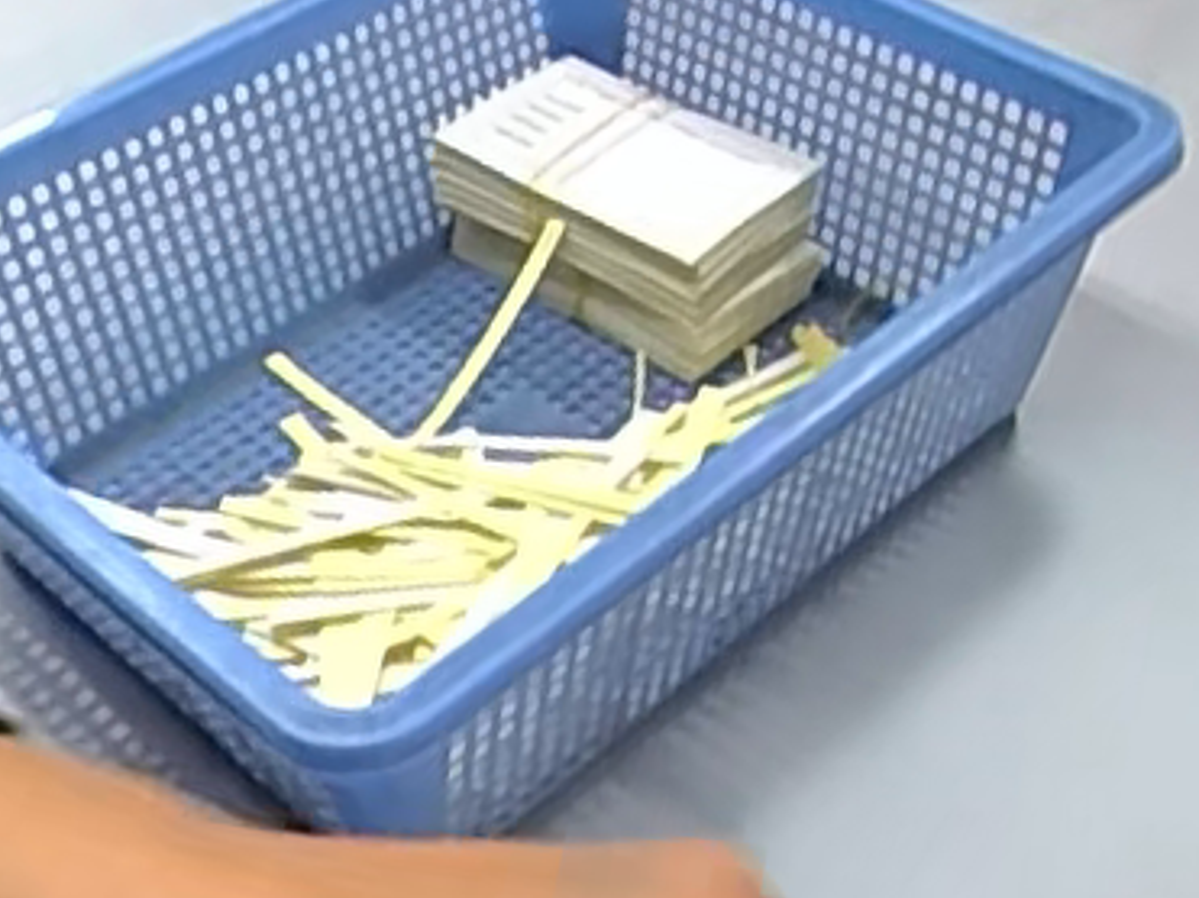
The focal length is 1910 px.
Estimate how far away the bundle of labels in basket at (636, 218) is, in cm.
60.0
